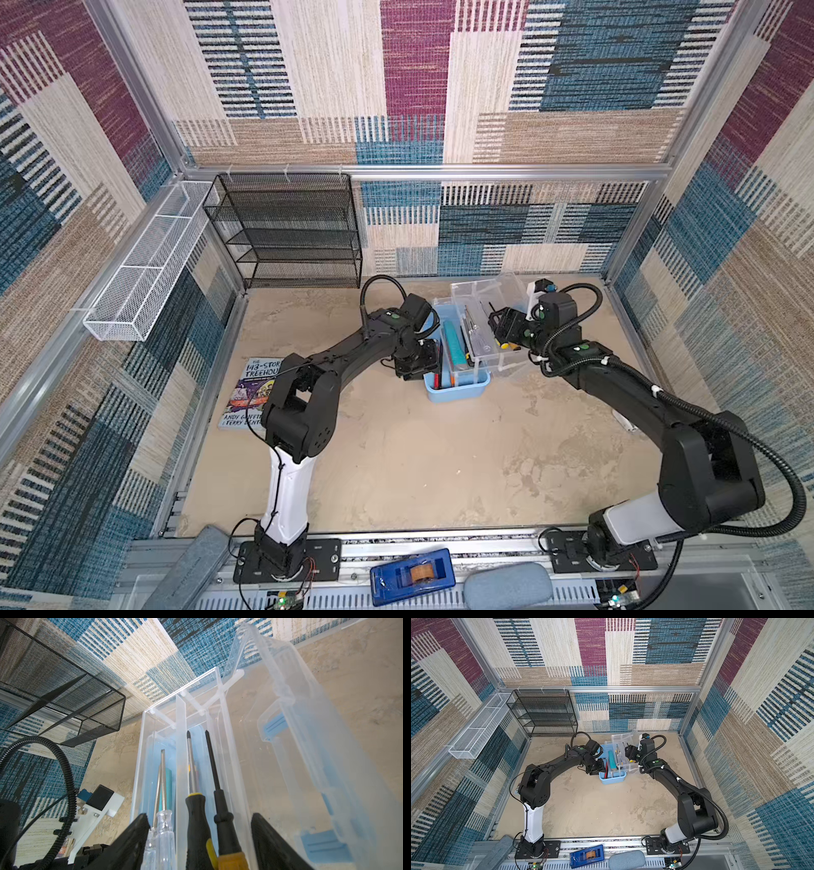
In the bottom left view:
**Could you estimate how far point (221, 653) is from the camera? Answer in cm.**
36.4 centimetres.

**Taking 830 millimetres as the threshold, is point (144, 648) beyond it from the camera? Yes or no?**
No.

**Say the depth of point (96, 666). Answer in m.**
0.419 metres.

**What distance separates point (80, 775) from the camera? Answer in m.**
0.680 metres.

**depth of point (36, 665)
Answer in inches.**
16.5 inches.

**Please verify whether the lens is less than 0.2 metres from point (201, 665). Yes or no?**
No.

